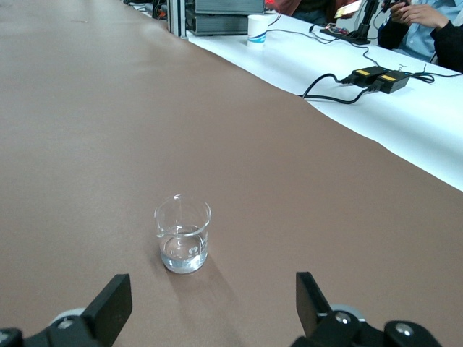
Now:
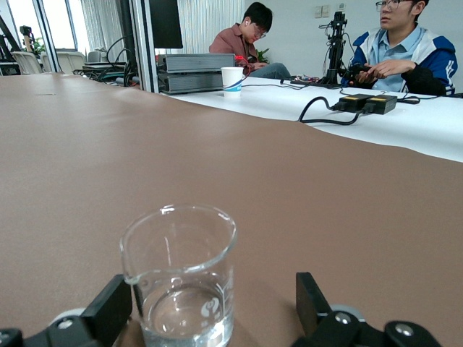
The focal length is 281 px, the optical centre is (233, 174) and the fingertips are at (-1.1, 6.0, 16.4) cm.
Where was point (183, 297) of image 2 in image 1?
[182, 239]
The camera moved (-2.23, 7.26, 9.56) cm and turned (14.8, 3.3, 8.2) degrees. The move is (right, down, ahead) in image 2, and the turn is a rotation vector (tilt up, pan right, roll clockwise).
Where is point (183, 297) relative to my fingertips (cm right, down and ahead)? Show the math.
Same point in image 1: (182, 239)
Lens distortion: small
Corrected for the turn = (182, 239) rotated by (-14.8, -3.3, -8.2) degrees = (175, 332)
Parallax in y = 332 − 297 = 35 px
Pixels from centre = 332 − 174 = 158 px
Depth = (focal length × move down − pixels from centre × move ahead) / parallax = (281 × 7.26 − 158 × 9.56) / 35 = (2040.06 − 1510.48) / 35 = 529.58 / 35 = 15.1 cm
Right of the camera = (x − centre x) × depth / focal length = (183 − 233) × 15.1 / 281 = -2.7 cm
Down from the camera = (y − centre y) × depth / focal length = (297 − 174) × 15.1 / 281 = 6.6 cm
From the fingertips = (right, down, depth) − fingertips = (-2.7, 6.6, 15.1) − (-1.1, 6.0, 16.4) = (-1.6, 0.6, -1.3) cm
Is that point where the fingertips would close? yes
